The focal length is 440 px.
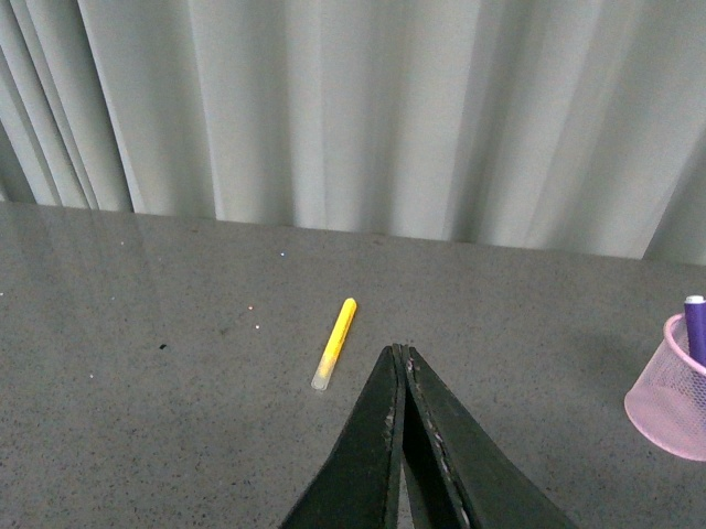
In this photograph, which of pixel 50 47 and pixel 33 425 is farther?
pixel 50 47

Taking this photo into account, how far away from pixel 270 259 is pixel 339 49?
11.22 inches

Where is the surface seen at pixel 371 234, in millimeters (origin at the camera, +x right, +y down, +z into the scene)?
(28, -58, 694)

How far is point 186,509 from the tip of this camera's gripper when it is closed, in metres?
0.299

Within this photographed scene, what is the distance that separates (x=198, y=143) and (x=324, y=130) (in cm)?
20.2

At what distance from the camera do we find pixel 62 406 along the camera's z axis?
0.393 metres

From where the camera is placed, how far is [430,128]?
1.916 ft

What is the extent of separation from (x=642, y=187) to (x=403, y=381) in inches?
26.12

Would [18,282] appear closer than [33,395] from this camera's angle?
No

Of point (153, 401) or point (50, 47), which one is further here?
point (50, 47)

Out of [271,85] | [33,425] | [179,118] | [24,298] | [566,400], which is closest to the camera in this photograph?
[33,425]

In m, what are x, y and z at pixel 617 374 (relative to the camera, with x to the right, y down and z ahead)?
(0.278, 0.108, 0.459)

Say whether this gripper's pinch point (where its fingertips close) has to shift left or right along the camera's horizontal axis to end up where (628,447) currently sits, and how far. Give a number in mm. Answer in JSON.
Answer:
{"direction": "right", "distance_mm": 233}

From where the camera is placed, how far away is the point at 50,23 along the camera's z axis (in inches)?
21.22

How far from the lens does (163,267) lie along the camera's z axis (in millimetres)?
587

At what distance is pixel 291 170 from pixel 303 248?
120 mm

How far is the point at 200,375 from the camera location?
43.1 cm

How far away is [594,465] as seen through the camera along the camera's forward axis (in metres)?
0.368

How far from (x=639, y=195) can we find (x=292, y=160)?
0.493 m

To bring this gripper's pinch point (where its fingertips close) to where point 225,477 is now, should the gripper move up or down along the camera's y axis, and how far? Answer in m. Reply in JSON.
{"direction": "down", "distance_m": 0.141}

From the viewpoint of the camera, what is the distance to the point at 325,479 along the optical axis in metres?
0.061

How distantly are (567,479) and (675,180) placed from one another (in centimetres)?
45.3

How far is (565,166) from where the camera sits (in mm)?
603

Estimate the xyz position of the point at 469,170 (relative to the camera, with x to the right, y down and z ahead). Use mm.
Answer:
(167, -145, 632)

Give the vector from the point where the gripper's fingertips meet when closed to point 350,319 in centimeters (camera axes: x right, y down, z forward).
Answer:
(-1.2, 3.3, 39.9)

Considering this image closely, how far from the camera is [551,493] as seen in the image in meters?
0.345

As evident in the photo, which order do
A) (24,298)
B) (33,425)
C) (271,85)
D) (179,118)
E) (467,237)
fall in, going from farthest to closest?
1. (467,237)
2. (179,118)
3. (271,85)
4. (24,298)
5. (33,425)
